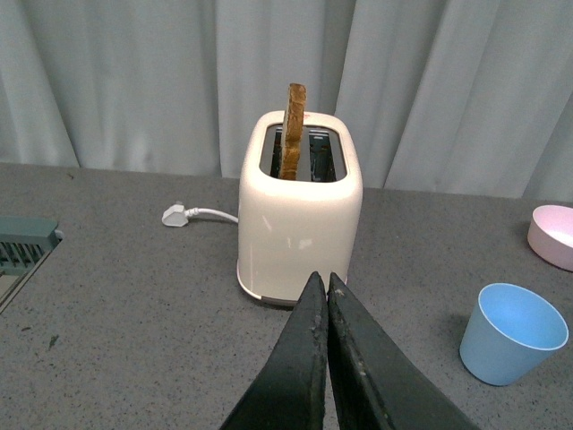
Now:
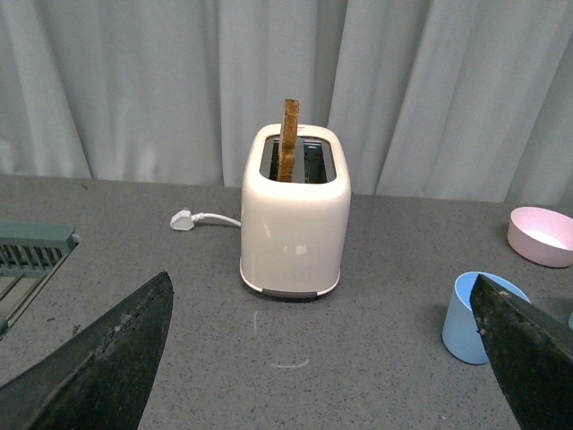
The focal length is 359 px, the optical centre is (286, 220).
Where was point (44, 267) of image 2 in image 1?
[25, 264]
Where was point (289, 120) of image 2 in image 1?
[294, 108]
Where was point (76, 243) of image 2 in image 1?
[59, 239]
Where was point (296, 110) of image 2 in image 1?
[302, 97]
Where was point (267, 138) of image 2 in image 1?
[268, 127]
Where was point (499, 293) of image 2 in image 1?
on the gripper
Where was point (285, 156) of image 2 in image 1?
[288, 150]
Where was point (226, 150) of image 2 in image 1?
[224, 138]
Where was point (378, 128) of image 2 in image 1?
[389, 117]
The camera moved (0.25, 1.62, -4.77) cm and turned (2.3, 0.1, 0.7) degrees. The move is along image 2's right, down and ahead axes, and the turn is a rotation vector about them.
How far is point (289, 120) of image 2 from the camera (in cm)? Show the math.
Same point in image 1: (294, 108)
Lens distortion: small
With the camera's turn undone = (294, 108) rotated by (-2.3, -0.1, -0.7) degrees = (292, 124)
Shift in y = 124 - 120 = 4 px, too small to triangulate
Depth by eye: about 38.0 cm
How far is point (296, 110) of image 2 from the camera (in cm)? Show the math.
Same point in image 1: (302, 97)
Lens distortion: small
With the camera's turn undone = (302, 97) rotated by (-2.3, -0.1, -0.7) degrees = (300, 113)
Shift in x = 300 - 296 = 4 px, too small to triangulate
Depth by eye: about 39.1 cm
